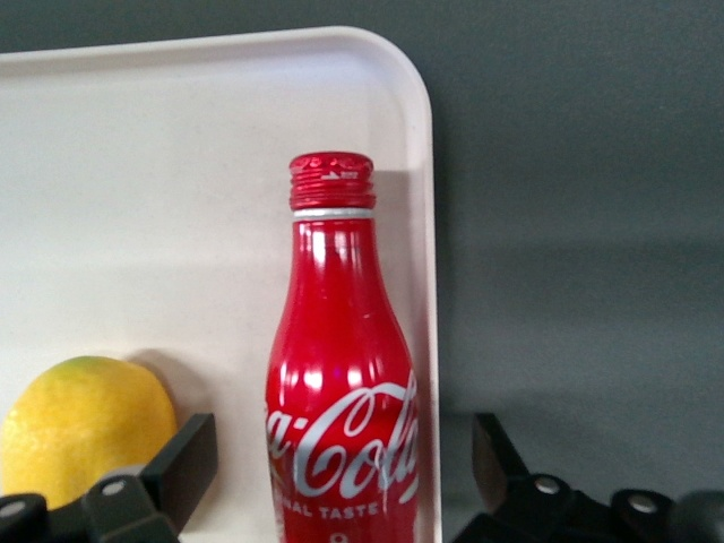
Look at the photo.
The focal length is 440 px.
Let me know the depth of the cream tray at pixel (170, 170). I need it in meters. Tell me briefly.
0.18 meters.
Let me know the depth of the surface at (190, 172). I need it in meters. Tell me briefly.
0.18 meters.
Let me know the depth of the surface at (411, 204). I need it in meters. Tell me briefly.
0.17 meters.
Let me know the depth of the coke bottle at pixel (339, 373). I need it in meters. Tell me briefly.
0.13 meters.
